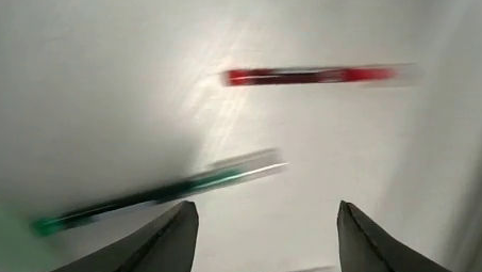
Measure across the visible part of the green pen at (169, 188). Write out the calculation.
True span ≈ 14.5 cm
Opposite edges: (32, 226), (280, 158)
Span in pixels = √((280 - 32)² + (226 - 158)²) = 257 px
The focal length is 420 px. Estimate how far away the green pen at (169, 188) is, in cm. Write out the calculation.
Depth = focal length × true span / span in pixels = 420 × 14.5 / 257 = 23.7 cm
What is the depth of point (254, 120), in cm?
25.9
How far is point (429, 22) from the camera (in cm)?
29.9
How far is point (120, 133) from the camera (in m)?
0.23
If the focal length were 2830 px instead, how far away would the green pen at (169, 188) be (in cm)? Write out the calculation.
Depth = focal length × true span / span in pixels = 2830 × 14.5 / 257 = 159.7 cm
